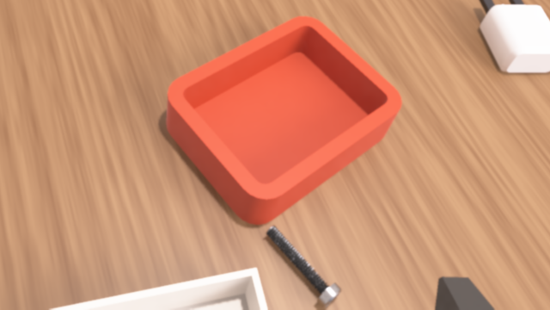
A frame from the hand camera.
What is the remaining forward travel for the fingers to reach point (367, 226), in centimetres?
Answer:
16 cm
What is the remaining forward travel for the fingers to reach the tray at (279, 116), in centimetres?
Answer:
20 cm
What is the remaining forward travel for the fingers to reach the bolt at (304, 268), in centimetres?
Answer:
13 cm
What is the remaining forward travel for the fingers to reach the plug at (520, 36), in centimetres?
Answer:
25 cm
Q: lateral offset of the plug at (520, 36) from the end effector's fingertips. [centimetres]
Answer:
right 16 cm
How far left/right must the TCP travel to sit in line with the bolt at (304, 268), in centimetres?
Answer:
right 3 cm
